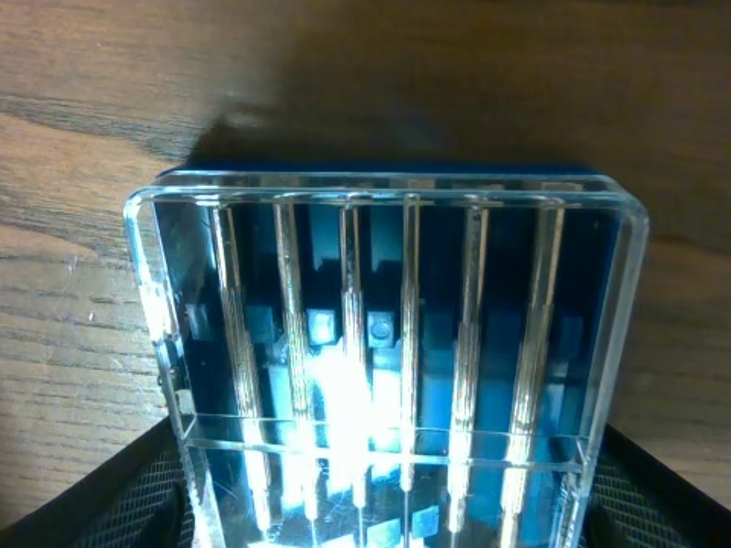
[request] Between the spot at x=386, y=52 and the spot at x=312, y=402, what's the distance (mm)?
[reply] 54 mm.
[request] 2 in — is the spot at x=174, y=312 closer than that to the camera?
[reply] No.
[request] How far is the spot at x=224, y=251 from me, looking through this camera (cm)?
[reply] 6.8 cm.
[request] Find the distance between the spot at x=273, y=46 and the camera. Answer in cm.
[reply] 7.4 cm.
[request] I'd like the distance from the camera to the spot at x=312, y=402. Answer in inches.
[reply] 3.0 in.
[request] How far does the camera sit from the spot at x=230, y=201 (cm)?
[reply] 6.6 cm.
